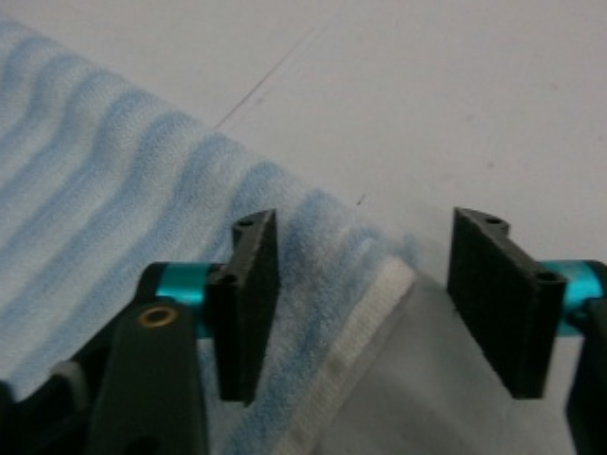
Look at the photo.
> Which lies at the greater depth: pixel (376, 404) or pixel (486, 325)?
Pixel (376, 404)
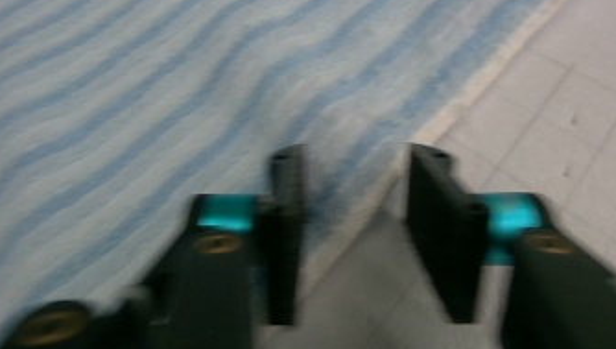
> Which lies at the greater depth: the hem at (467, 89) or pixel (122, 276)?
The hem at (467, 89)
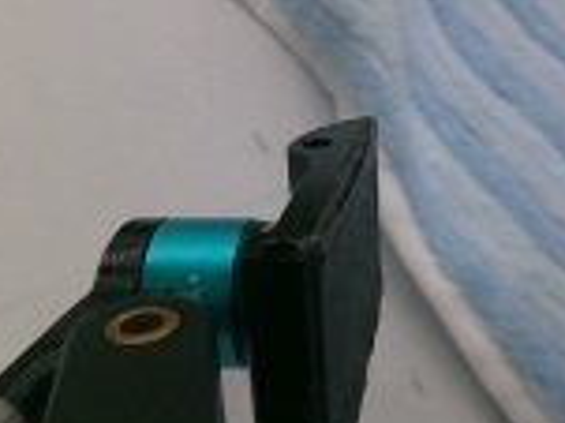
> Which lies at the greater depth: pixel (155, 338) or pixel (211, 20)?
Pixel (211, 20)
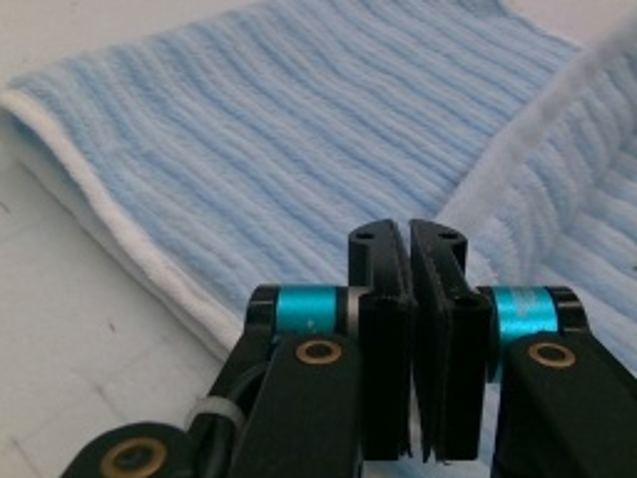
> Which lies at the greater depth: pixel (217, 409) or the towel at (232, 130)?
The towel at (232, 130)
